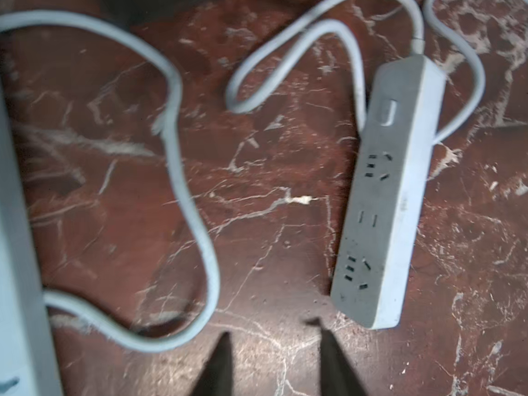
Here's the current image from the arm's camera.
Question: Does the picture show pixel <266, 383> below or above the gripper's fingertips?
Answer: In the picture, pixel <266, 383> is below the gripper's fingertips.

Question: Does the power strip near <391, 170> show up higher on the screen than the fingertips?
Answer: Yes.

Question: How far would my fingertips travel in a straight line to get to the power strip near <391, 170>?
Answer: From the end effector fingertips to the power strip near <391, 170> it is 14.6 cm.

